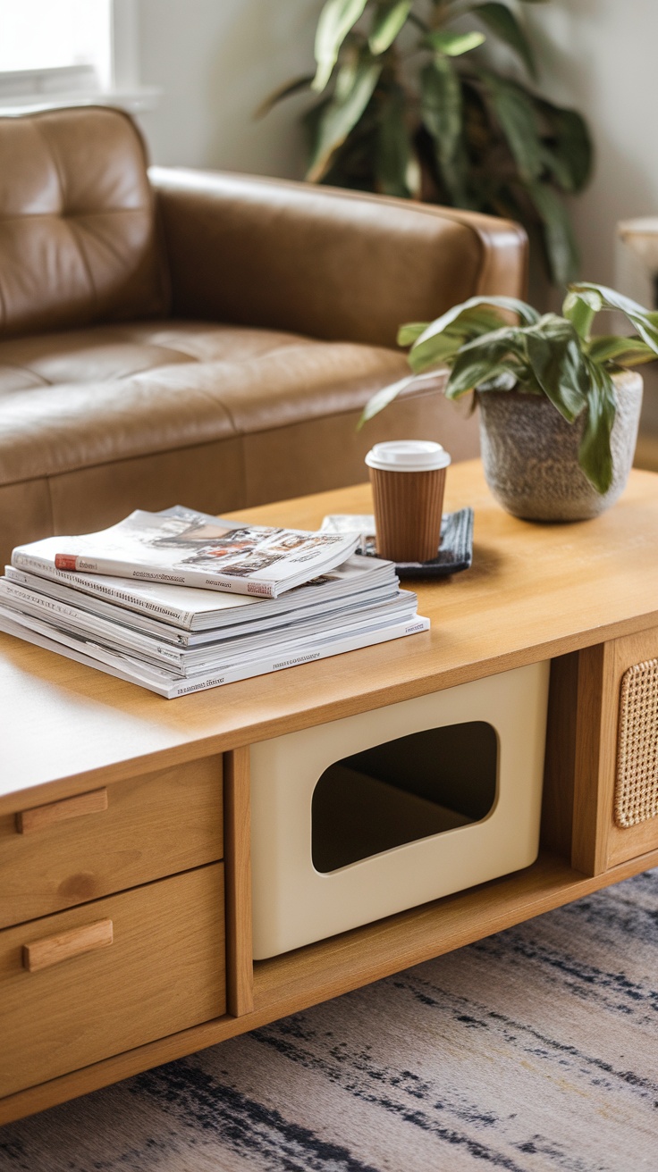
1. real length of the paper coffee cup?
0.12 meters
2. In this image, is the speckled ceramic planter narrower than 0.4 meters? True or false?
true
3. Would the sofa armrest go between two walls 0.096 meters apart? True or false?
false
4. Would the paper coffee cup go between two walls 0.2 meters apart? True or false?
true
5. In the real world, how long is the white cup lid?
0.08 meters
